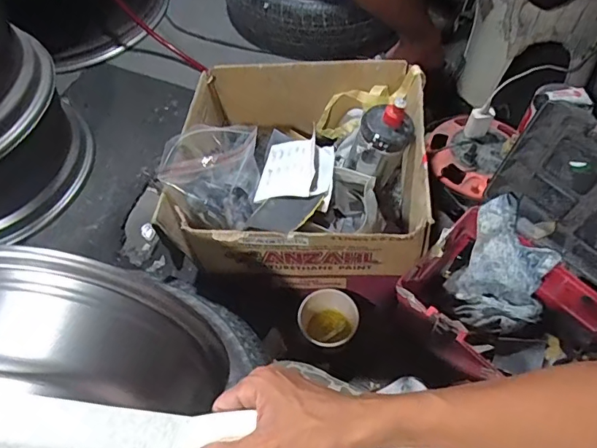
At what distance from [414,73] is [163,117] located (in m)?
0.576

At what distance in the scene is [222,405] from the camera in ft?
1.302

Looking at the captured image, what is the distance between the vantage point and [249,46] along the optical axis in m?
1.185

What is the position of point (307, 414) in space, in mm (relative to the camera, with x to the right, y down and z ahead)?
(7, 145, 367)

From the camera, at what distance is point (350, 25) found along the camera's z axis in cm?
106.2

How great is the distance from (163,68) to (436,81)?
642 millimetres

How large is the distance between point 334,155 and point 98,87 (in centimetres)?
67.4

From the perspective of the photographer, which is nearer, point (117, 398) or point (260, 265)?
point (117, 398)

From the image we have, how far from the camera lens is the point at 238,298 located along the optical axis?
0.837 metres

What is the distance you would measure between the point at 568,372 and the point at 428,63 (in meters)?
0.828

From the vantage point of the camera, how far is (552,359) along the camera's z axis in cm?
75.2

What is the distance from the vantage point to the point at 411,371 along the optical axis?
30.29 inches

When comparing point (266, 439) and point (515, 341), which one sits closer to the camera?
point (266, 439)

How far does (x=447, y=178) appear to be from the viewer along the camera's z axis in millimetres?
886

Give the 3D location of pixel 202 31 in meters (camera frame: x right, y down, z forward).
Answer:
(-0.239, -0.481, 1.200)

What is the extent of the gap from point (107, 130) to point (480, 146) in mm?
801

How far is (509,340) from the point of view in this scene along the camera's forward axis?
738 mm

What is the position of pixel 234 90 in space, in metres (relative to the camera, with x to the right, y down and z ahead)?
(-0.112, -0.236, 0.847)

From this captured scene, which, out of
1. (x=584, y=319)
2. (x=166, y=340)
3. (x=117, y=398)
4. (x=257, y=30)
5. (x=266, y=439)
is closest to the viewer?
(x=266, y=439)

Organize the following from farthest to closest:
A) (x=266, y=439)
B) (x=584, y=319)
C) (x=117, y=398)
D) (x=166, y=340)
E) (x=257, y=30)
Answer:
(x=257, y=30), (x=584, y=319), (x=166, y=340), (x=117, y=398), (x=266, y=439)

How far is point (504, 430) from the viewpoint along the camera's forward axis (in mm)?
359

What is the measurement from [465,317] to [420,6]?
0.551 meters

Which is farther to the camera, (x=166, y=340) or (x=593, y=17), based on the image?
(x=593, y=17)
